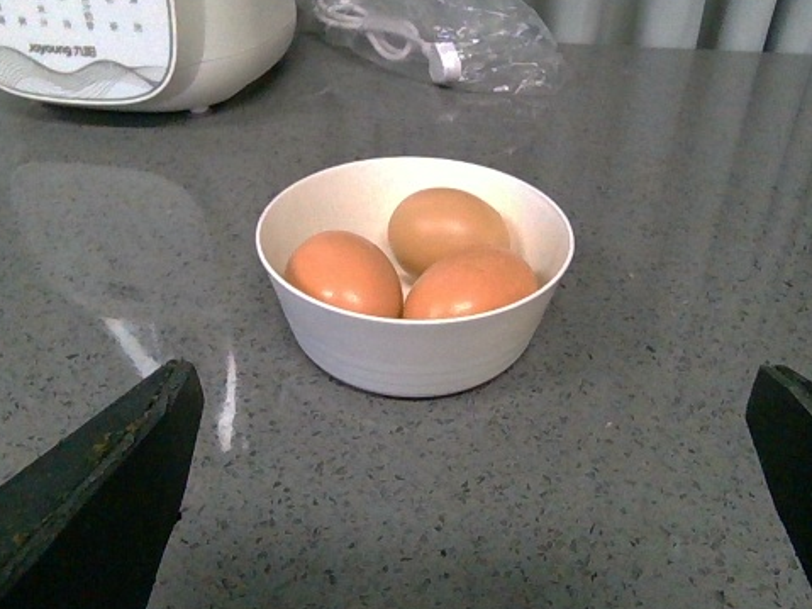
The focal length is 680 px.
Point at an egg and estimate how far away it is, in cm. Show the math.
Location: (336, 265)
Endpoints: (294, 253), (400, 288)
Apparent size = √((400 - 294)² + (288 - 253)²) = 112 px
Real size ≈ 4.2 cm
Depth = focal length · real size / apparent size = 680 · 4.2 / 112 = 25.5 cm
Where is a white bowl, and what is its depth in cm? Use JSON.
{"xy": [385, 357], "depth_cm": 21.9}
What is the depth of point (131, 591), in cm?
8.3
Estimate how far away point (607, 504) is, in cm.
20.5
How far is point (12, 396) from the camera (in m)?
0.239
